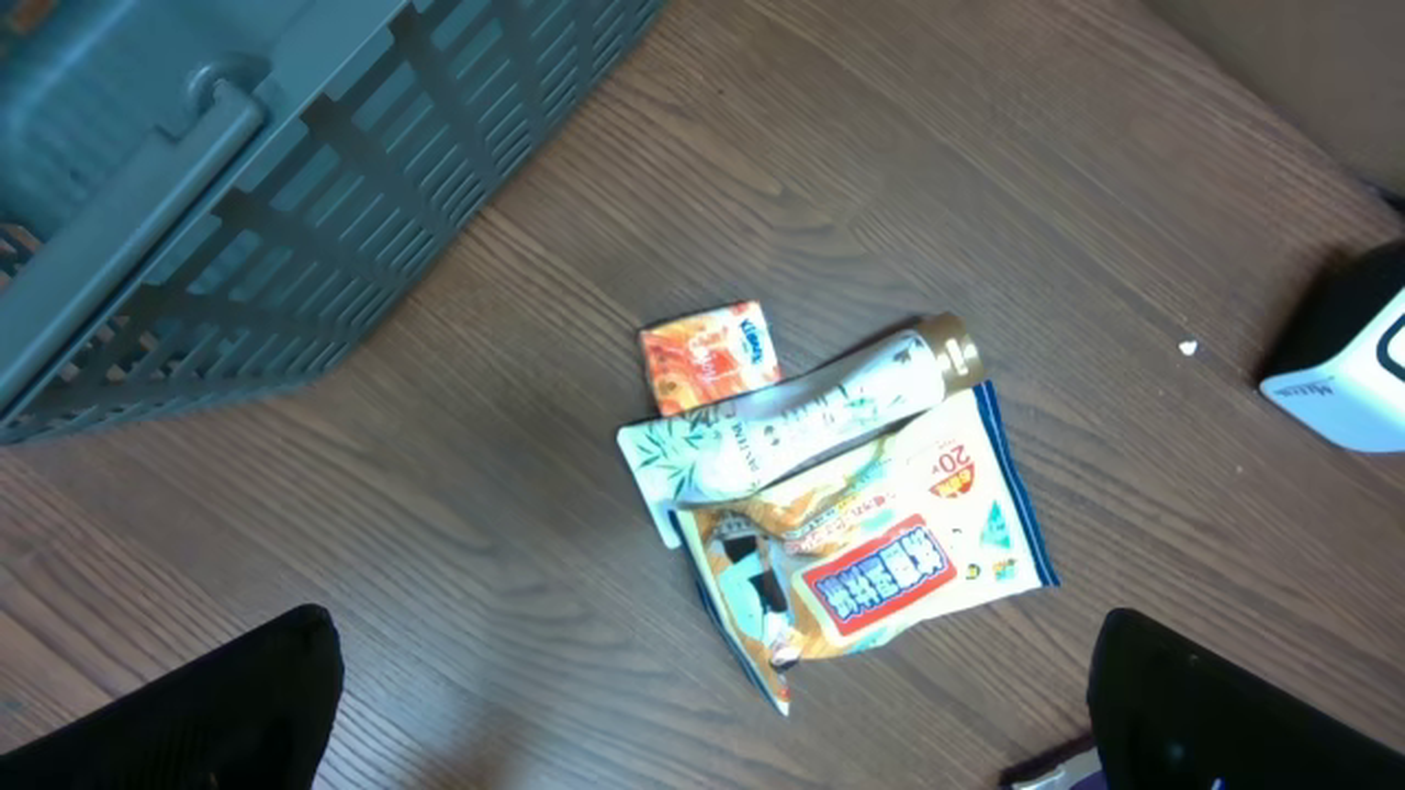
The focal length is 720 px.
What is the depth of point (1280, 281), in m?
0.481
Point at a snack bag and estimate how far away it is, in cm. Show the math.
Pixel: (890, 538)
Endpoints: (716, 618), (1022, 489)
Apparent size = sqrt((1022 - 716)**2 + (618 - 489)**2) = 332 px
True size ~ 20.1 cm
Depth = focal length * true size / apparent size = 720 * 20.1 / 332 = 43.6 cm
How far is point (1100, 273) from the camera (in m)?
0.470
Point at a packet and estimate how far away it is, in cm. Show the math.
Pixel: (710, 352)
Endpoints: (650, 374), (769, 338)
Apparent size = sqrt((769 - 650)**2 + (374 - 338)**2) = 124 px
True size ~ 7.3 cm
Depth = focal length * true size / apparent size = 720 * 7.3 / 124 = 42.4 cm
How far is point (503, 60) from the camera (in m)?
0.284
